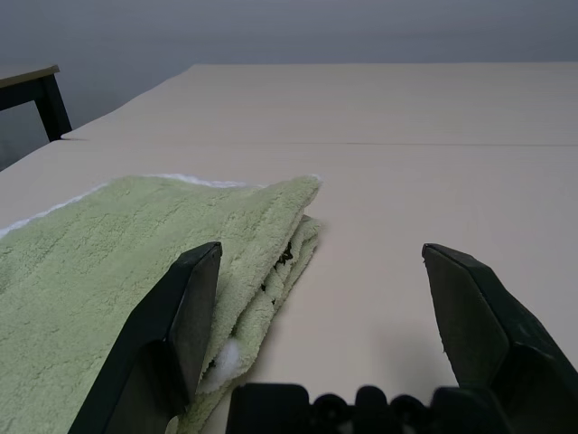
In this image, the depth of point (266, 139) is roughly 39.6 centimeters.
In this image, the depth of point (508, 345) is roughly 7.4 centimeters.
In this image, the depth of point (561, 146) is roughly 36.9 centimeters.
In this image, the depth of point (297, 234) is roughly 20.2 centimeters.
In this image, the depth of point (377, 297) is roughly 19.1 centimeters.
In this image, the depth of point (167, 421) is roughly 8.6 centimeters.
